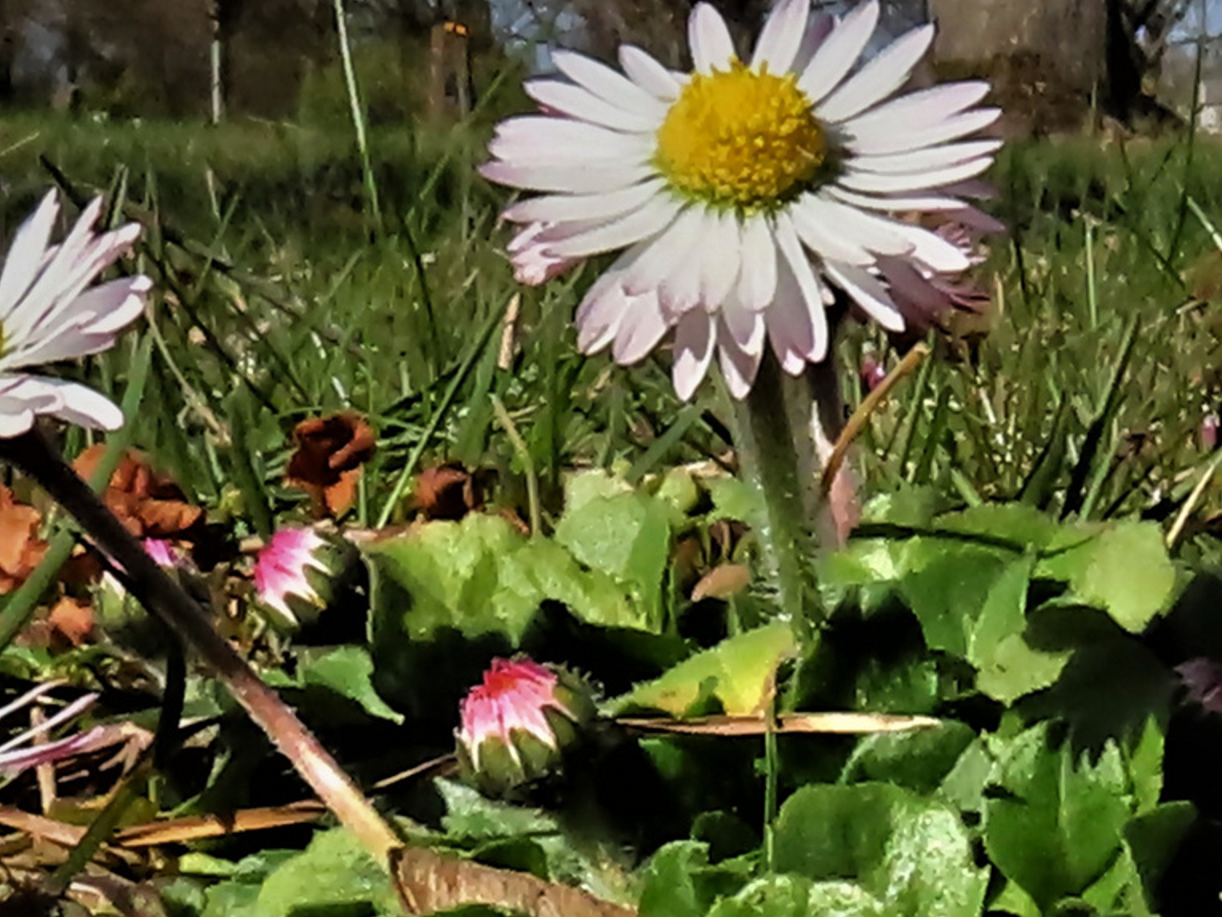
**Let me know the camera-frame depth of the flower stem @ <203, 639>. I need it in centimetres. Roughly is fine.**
15cm, roughly.

